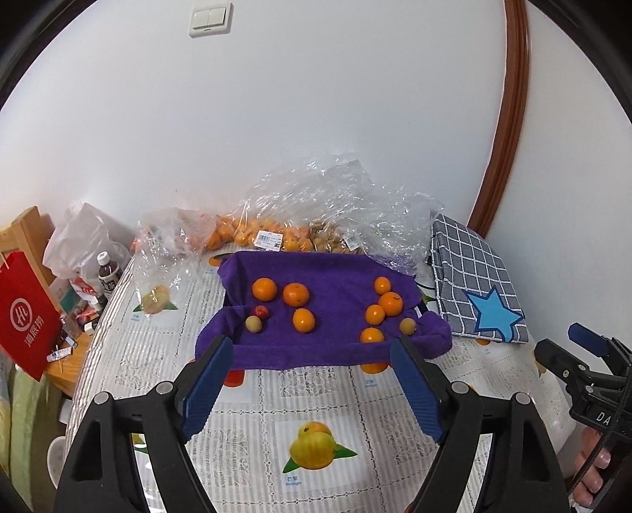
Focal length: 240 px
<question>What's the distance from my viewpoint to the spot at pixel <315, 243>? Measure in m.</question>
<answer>0.518 m</answer>
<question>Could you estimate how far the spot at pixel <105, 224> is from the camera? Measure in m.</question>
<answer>0.506 m</answer>
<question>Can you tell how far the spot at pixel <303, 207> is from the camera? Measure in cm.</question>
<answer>52.4 cm</answer>
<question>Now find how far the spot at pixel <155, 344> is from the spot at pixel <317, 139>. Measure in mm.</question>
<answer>514 mm</answer>
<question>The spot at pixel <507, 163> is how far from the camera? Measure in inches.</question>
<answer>19.2 in</answer>
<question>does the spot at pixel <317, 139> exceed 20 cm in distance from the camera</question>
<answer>yes</answer>
